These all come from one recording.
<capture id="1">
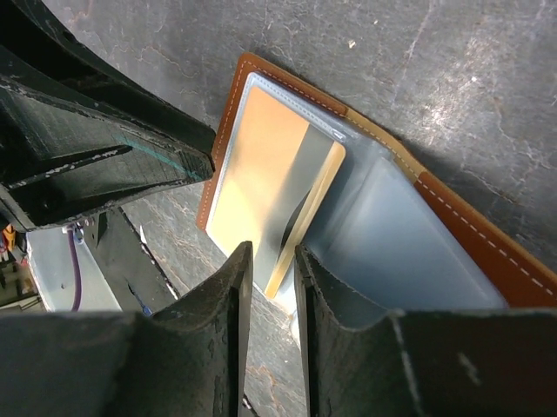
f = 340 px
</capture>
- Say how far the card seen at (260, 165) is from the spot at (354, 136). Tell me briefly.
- Approximately 4.7 cm.
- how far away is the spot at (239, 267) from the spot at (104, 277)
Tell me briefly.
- The distance is about 33.5 cm.
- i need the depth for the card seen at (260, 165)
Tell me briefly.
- It's 15.0 cm away.
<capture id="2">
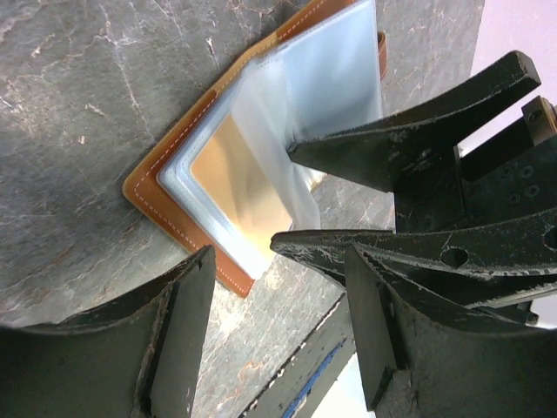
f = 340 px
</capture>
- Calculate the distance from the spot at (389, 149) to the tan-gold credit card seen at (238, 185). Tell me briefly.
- Approximately 8.5 cm.
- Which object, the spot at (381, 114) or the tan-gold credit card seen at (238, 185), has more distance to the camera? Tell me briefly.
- Farther: the spot at (381, 114)
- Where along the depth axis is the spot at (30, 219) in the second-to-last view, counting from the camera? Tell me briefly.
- Depth: 14.3 cm.
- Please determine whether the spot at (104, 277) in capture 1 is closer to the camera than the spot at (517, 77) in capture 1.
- no
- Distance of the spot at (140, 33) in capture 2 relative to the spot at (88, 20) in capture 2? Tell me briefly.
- They're about 1.7 cm apart.
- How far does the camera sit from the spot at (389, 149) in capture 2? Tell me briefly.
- It's about 18.6 cm away.
